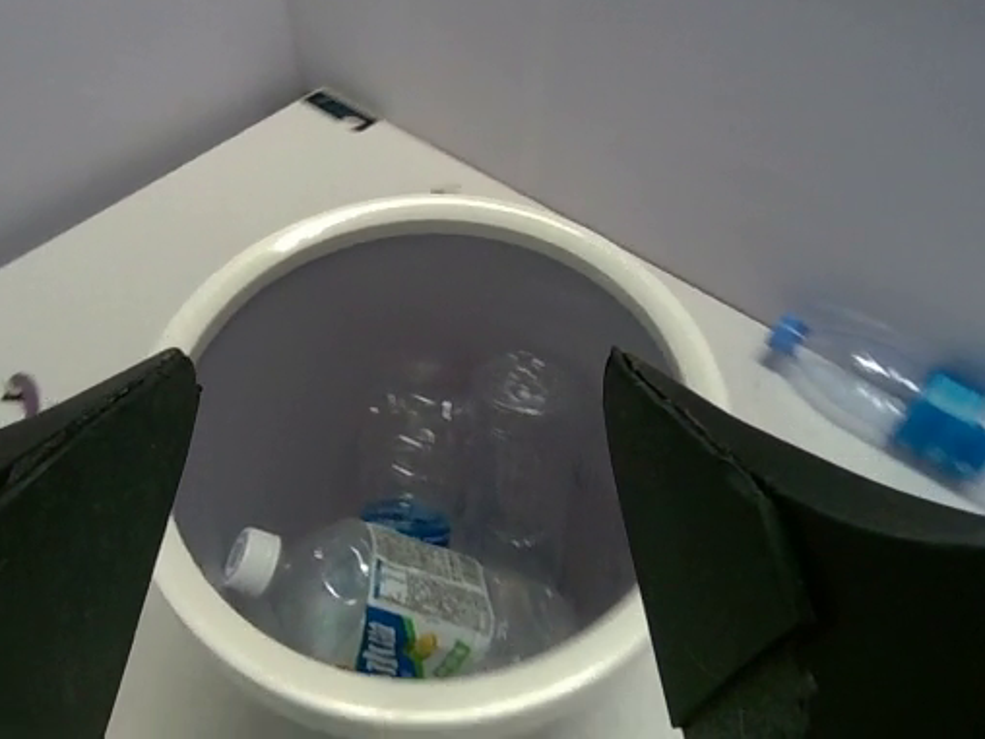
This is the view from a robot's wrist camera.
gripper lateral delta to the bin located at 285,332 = 0.072 m left
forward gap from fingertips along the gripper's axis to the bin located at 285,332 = 0.154 m
